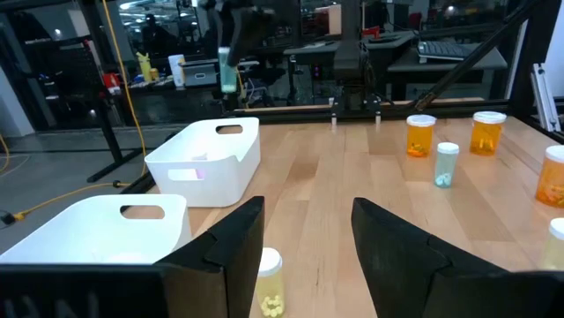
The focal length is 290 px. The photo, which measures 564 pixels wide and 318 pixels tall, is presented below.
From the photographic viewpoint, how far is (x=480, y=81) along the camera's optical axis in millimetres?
918

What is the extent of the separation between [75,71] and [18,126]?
7.556ft

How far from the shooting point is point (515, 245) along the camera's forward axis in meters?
0.308

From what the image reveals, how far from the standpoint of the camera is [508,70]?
78.5cm

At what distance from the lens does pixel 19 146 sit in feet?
11.803

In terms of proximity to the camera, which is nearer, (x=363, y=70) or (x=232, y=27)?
(x=232, y=27)

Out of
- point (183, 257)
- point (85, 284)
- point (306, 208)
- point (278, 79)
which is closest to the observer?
point (85, 284)

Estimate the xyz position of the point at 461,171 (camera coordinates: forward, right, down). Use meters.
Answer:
(0.461, 0.288, 0.016)

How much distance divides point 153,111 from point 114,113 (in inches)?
24.32

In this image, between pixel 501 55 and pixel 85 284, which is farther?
pixel 501 55

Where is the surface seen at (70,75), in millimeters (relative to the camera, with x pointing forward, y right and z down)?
(2165, -1645, -660)

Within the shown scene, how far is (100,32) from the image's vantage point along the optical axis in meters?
2.393

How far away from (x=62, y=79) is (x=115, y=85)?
40.6 cm

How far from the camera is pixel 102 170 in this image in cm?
258.7

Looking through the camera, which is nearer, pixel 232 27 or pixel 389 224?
pixel 389 224

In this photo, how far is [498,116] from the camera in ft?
1.580

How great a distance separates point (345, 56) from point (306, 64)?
561 mm

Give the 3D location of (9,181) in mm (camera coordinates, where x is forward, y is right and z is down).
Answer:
(2621, -2553, 183)

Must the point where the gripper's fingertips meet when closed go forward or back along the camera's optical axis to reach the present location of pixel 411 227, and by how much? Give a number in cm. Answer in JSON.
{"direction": "back", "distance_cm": 3.1}

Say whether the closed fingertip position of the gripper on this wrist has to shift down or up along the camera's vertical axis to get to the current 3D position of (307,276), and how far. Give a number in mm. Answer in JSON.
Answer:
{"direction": "down", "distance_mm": 102}

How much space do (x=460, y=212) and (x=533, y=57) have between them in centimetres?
48.2

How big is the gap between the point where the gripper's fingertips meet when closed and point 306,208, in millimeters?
308

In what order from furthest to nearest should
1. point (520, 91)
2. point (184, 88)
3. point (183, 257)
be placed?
point (184, 88) → point (520, 91) → point (183, 257)

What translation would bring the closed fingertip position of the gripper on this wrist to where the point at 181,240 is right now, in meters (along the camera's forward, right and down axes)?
(0.174, -0.113, 0.059)

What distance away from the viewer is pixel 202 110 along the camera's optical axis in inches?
120.41

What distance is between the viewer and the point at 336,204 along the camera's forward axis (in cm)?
41.5

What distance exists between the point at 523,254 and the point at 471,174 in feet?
0.584
